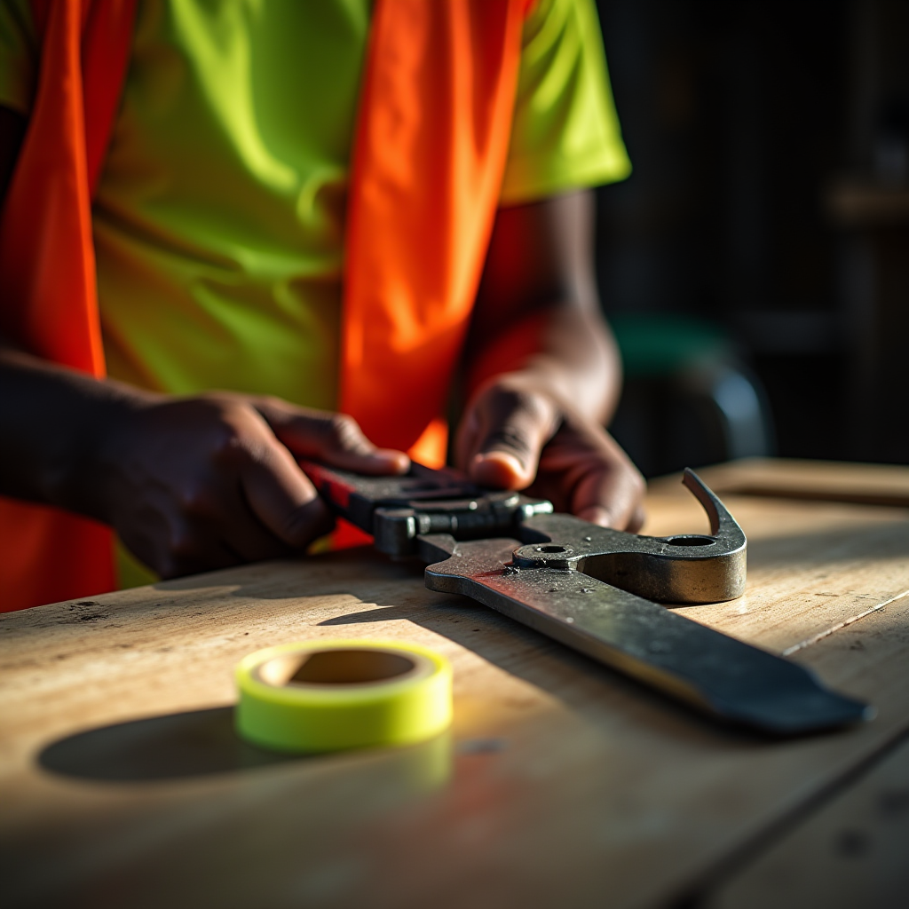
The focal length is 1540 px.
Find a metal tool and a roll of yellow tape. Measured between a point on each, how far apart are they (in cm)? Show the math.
Metal tool: at (593, 589), depth ≈ 69.7 cm
Roll of yellow tape: at (343, 694), depth ≈ 58.5 cm
Gap in the image plane ≈ 10.9 cm
Depth gap = 69.7 − 58.5 = 11.2 cm
Distance = √(gap in the image plane² + depth gap²) = √(10.9² + 11.2²) = 15.6 cm
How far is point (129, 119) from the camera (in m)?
1.039
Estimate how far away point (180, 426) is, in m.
0.881
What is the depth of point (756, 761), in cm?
57.8
